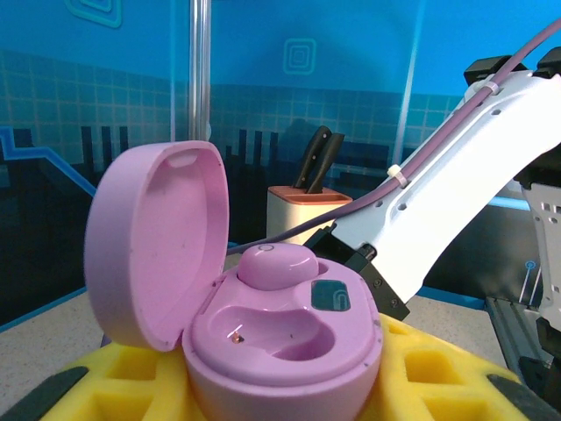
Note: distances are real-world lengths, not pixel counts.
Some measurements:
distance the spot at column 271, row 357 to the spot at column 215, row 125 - 88 cm
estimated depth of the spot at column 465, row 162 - 22 cm
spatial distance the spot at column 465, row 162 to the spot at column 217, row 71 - 76 cm
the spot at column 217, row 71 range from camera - 85 cm
